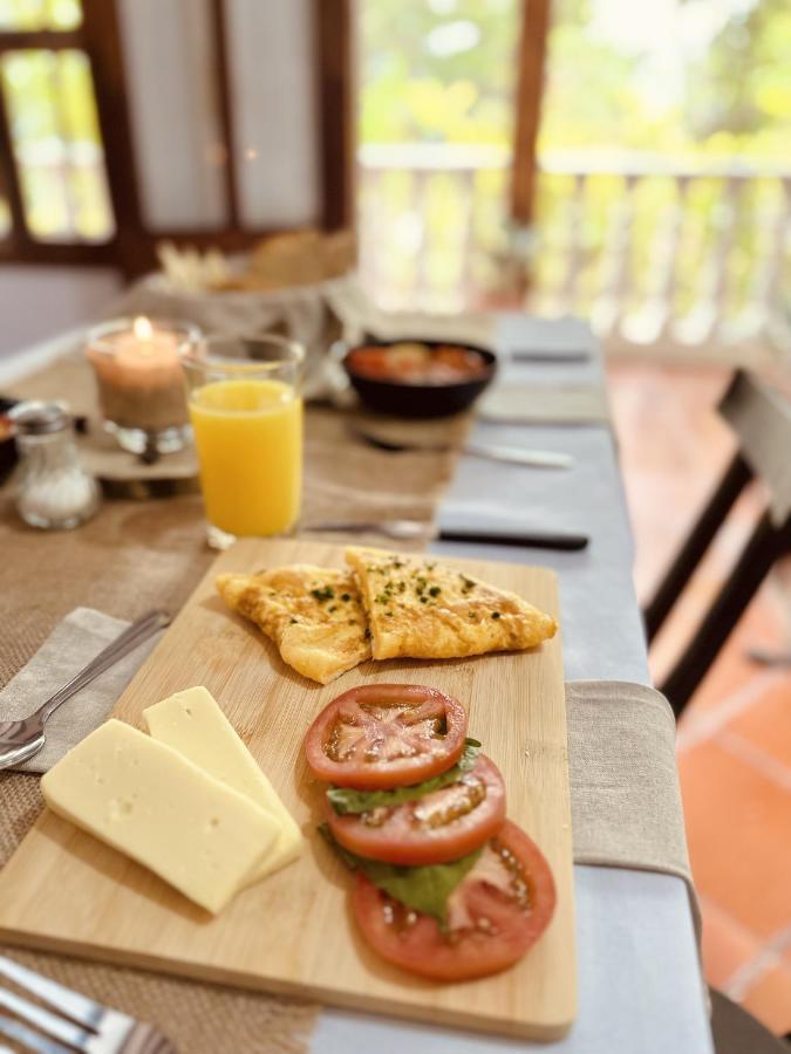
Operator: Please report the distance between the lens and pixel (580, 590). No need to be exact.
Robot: 63 cm
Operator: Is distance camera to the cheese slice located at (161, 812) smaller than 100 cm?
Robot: yes
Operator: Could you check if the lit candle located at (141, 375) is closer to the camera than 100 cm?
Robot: yes
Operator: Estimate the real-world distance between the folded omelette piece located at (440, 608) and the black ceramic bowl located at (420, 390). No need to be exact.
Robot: 31 cm
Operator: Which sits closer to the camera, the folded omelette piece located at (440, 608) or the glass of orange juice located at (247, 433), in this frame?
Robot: the folded omelette piece
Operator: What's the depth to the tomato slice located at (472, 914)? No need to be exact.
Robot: 42 cm
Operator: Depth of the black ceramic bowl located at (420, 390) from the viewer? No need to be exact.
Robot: 82 cm
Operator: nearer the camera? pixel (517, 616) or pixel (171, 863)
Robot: pixel (171, 863)
